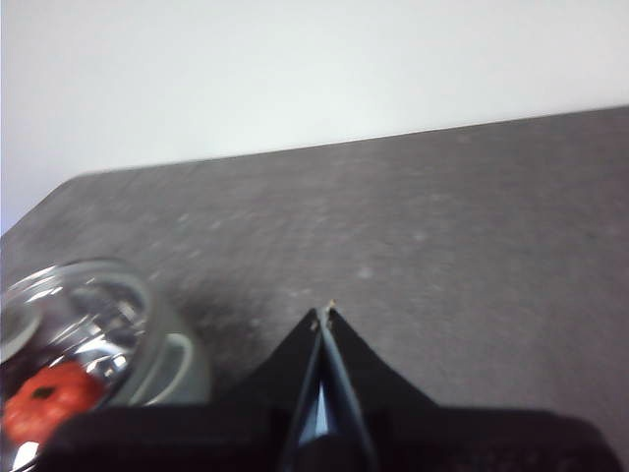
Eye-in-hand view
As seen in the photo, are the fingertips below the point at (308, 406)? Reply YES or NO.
NO.
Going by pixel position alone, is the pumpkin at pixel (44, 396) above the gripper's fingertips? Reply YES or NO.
NO.
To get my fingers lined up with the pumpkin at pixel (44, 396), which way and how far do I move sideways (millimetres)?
232 millimetres to the left.
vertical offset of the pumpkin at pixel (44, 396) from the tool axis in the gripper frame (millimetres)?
189 millimetres down.
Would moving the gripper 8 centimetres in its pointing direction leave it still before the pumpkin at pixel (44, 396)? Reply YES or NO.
YES
